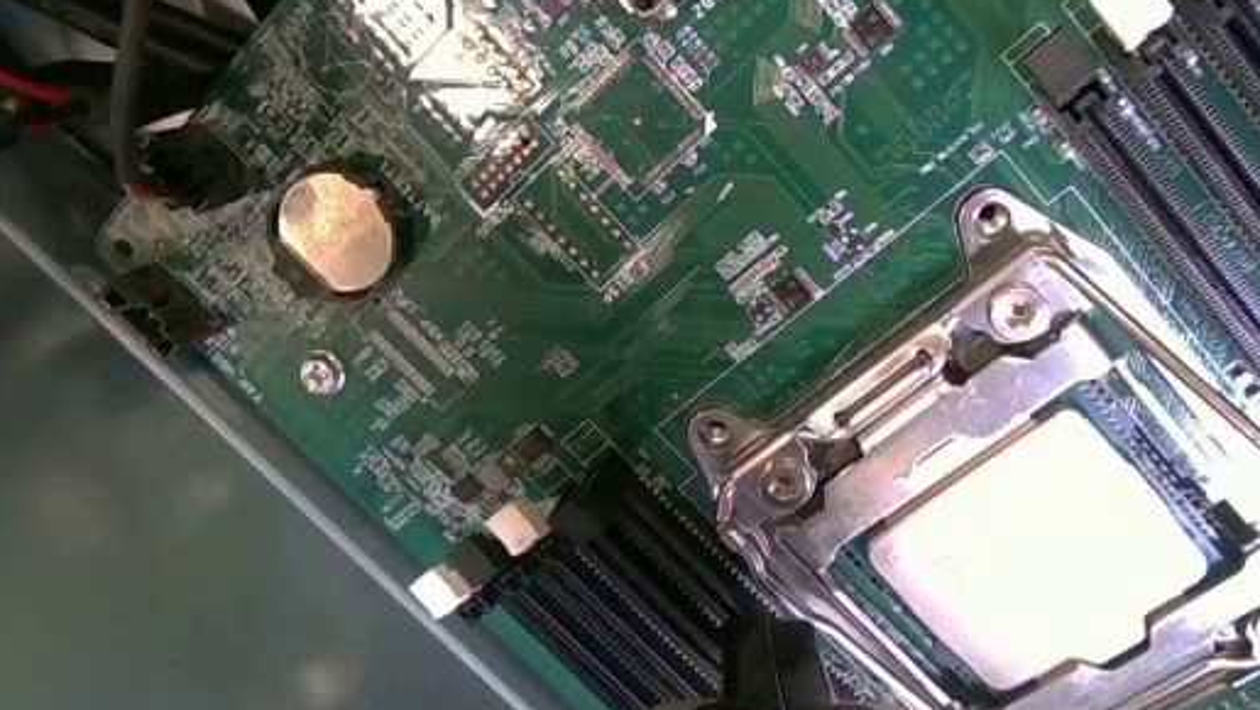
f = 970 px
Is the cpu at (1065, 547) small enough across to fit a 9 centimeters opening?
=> yes
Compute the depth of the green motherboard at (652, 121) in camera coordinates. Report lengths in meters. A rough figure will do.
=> around 0.15 meters
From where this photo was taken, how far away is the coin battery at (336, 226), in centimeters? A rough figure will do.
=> around 16 centimeters
